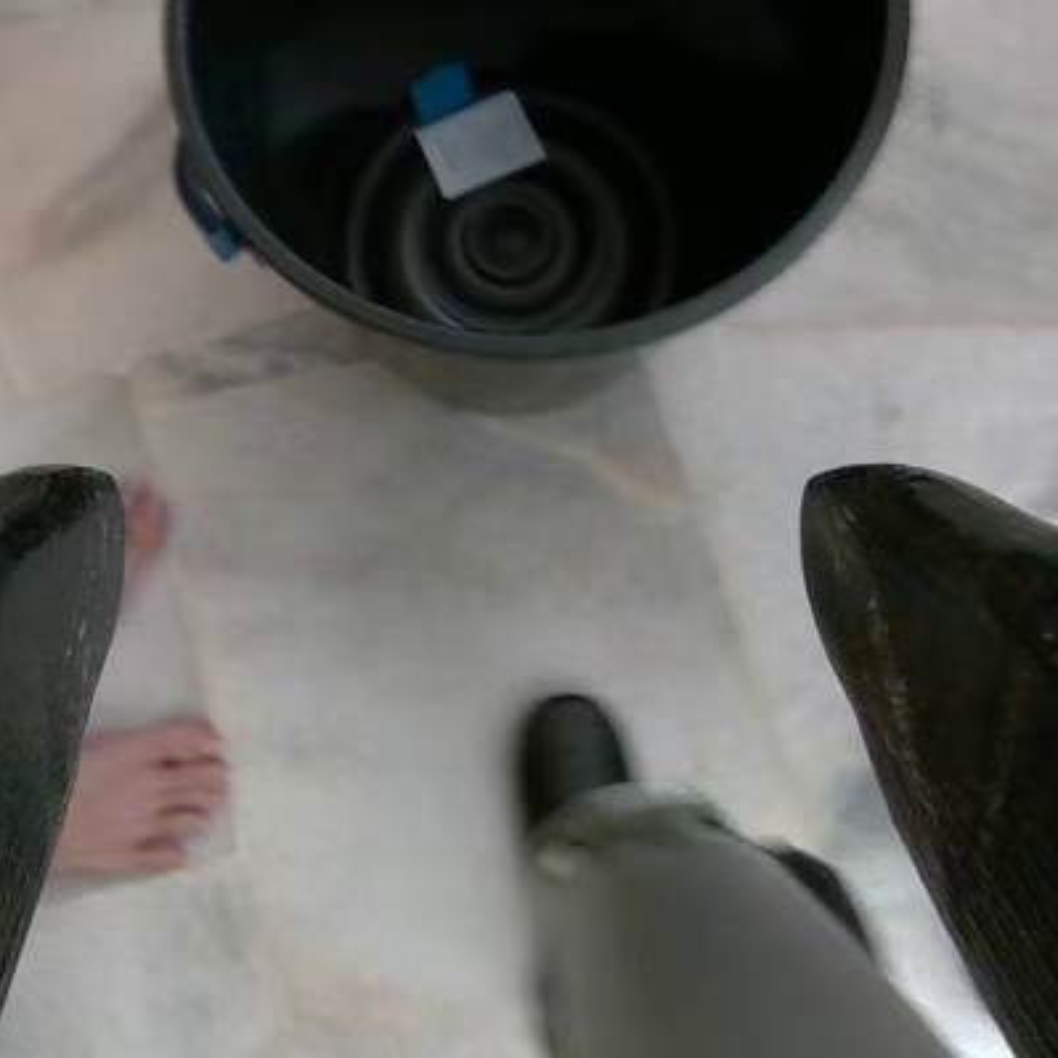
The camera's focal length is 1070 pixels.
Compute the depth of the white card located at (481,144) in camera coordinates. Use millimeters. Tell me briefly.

From the lens, the white card located at (481,144) is about 693 millimeters away.

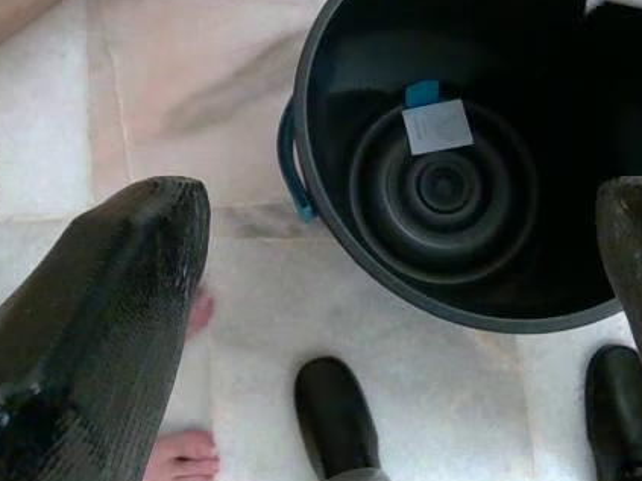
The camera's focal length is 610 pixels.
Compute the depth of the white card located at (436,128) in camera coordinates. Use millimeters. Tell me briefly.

From the lens, the white card located at (436,128) is about 691 millimeters away.

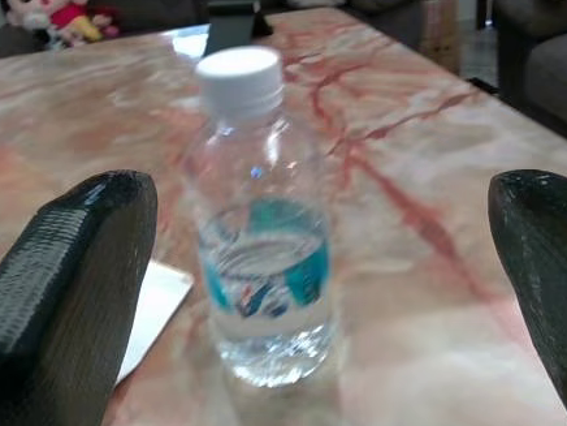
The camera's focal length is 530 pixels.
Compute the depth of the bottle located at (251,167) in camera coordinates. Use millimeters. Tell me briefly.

From the lens, the bottle located at (251,167) is about 184 millimeters away.

